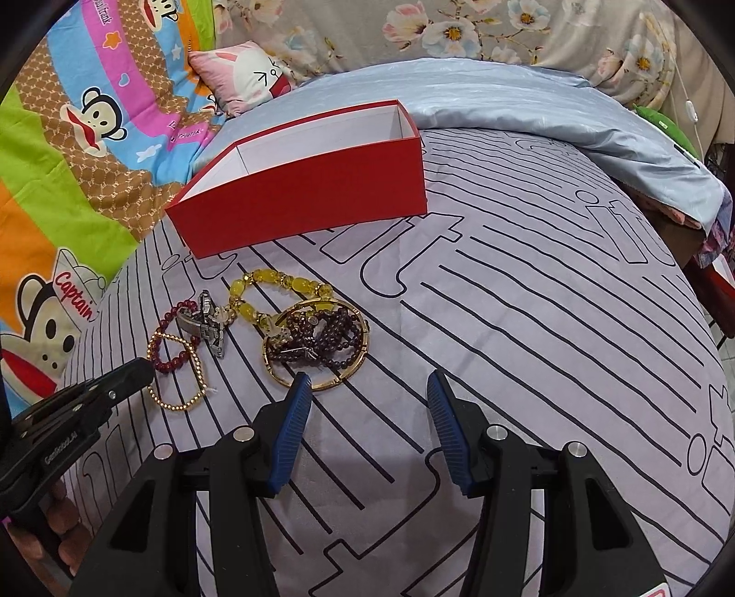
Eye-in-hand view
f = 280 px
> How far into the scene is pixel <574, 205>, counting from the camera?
about 193 millimeters
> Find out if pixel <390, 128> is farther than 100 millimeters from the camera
yes
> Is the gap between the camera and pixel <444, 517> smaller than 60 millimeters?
no
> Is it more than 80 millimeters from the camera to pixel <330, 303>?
yes
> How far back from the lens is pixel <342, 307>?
about 166 millimeters
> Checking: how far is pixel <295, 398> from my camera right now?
about 100 millimeters
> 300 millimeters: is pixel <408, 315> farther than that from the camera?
no
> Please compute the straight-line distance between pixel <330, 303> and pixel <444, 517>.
about 132 millimeters
